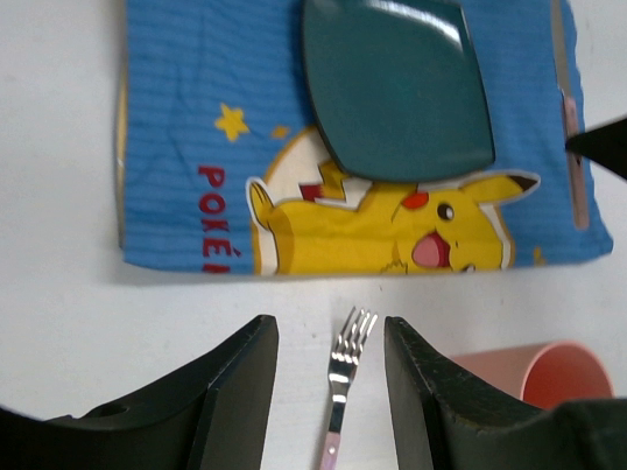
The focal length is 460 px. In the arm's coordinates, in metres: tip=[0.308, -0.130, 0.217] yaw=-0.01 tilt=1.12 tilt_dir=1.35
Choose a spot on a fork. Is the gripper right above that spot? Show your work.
Fork: at (346, 350)
Spot straight below the gripper: (230, 345)
Gap right in the picture ≈ 0.093 m
Gap up in the picture ≈ -0.003 m
Picture right, in the arm's axes = (cos(yaw), sin(yaw)) = (cos(-0.01), sin(-0.01)) = (1.000, -0.010)
Picture up, in the arm's axes = (-sin(yaw), cos(yaw)) = (0.010, 1.000)
Move = gap right × picture right + gap up × picture up = 0.093 × (1.000, -0.010) + (-0.003) × (0.010, 1.000) = (0.093, -0.004) m
Target = tip + move = (0.308, -0.130) + (0.093, -0.004) = (0.401, -0.134) m
Length of the move = √(0.093² + (-0.004)²) = 0.093 m
Lined up (within 0.02 m)? 0.093 ≥ 0.02, so no
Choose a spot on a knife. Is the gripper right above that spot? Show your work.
Knife: at (569, 113)
Spot straight below the gripper: (230, 345)
Gap right in the picture ≈ 0.289 m
Gap up in the picture ≈ 0.212 m
Picture right, in the arm's axes = (cos(yaw), sin(yaw)) = (cos(-0.01), sin(-0.01)) = (1.000, -0.010)
Picture up, in the arm's axes = (-sin(yaw), cos(yaw)) = (0.010, 1.000)
Move = gap right × picture right + gap up × picture up = 0.289 × (1.000, -0.010) + 0.212 × (0.010, 1.000) = (0.291, 0.209) m
Target = tip + move = (0.308, -0.130) + (0.291, 0.209) = (0.599, 0.079) m
Length of the move = √(0.291² + 0.209²) = 0.358 m
Lined up (within 0.02 m)? 0.358 ≥ 0.02, so no
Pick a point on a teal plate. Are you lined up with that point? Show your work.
Teal plate: at (391, 61)
Spot straight below the gripper: (230, 345)
Gap right in the picture ≈ 0.127 m
Gap up in the picture ≈ 0.252 m
Picture right, in the arm's axes = (cos(yaw), sin(yaw)) = (cos(-0.01), sin(-0.01)) = (1.000, -0.010)
Picture up, in the arm's axes = (-sin(yaw), cos(yaw)) = (0.010, 1.000)
Move = gap right × picture right + gap up × picture up = 0.127 × (1.000, -0.010) + 0.252 × (0.010, 1.000) = (0.130, 0.251) m
Target = tip + move = (0.308, -0.130) + (0.130, 0.251) = (0.438, 0.121) m
Length of the move = √(0.130² + 0.251²) = 0.283 m
Lined up (within 0.02 m)? 0.283 ≥ 0.02, so no
